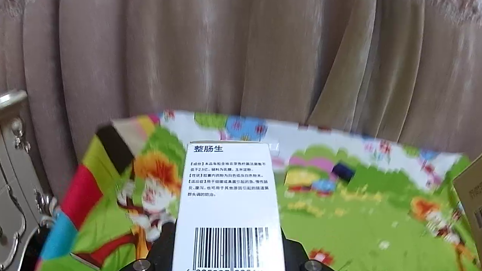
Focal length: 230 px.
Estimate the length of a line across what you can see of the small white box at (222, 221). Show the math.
Physical size ≈ 3.9 cm
Endpoints: (177, 221), (279, 221)
Apparent size = 279 - 177 = 102 px
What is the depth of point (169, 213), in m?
0.364
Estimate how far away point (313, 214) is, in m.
0.379
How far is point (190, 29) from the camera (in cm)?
46.0
